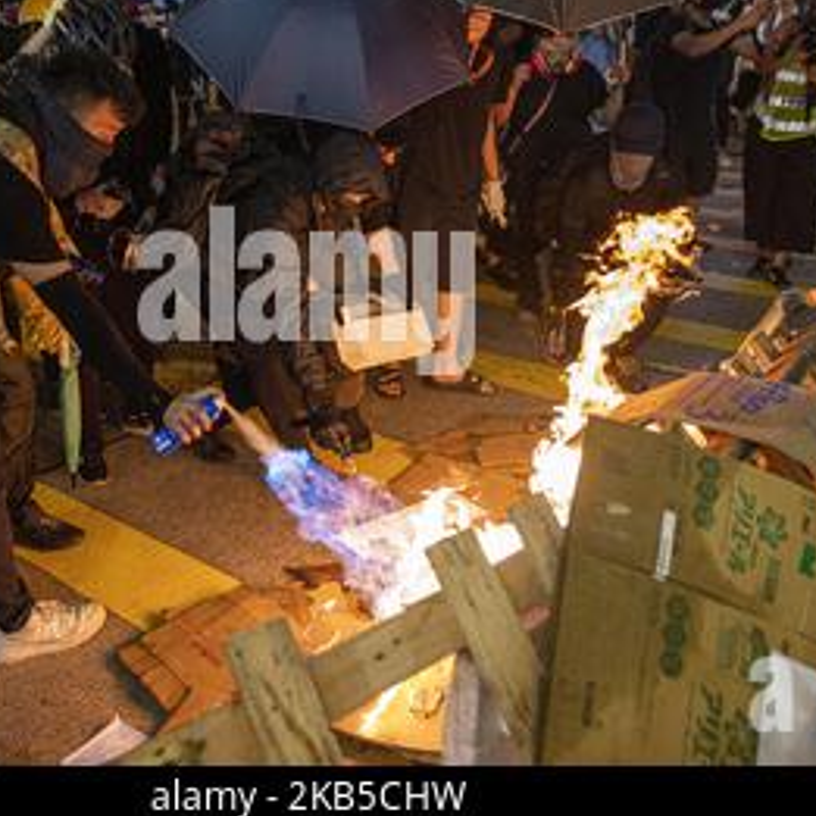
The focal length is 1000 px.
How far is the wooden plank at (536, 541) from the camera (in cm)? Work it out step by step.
Opposite edges: (520, 499), (554, 600)
Real size ≈ 26.8 cm
Apparent size = sqrt((554 - 520)^2 + (600 - 499)^2) = 107 px
Distance from the camera = focal length * real size / apparent size = 1000 * 26.8 / 107 = 250.5 cm
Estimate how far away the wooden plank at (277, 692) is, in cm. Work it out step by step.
Opposite edges: (254, 626), (305, 765)
Real size ≈ 32.1 cm
Apparent size = sqrt((305 - 254)^2 + (765 - 626)^2) = 148 px
Distance from the camera = focal length * real size / apparent size = 1000 * 32.1 / 148 = 216.9 cm
